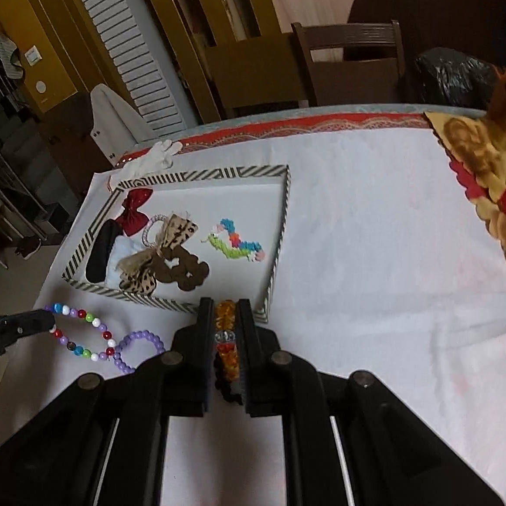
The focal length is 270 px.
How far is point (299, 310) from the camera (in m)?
0.27
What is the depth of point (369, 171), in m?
0.36
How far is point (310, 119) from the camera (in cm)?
50.4
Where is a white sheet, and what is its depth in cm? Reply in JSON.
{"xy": [393, 282], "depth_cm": 24.8}
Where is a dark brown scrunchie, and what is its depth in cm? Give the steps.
Position in the image: (189, 273)
Edges: (169, 282), (189, 252)
Apparent size = sqrt((189 - 169)^2 + (282 - 252)^2) = 36 px
Real size: about 4.7 cm
Depth = focal length * real size / apparent size = 270 * 4.7 / 36 = 35.2 cm
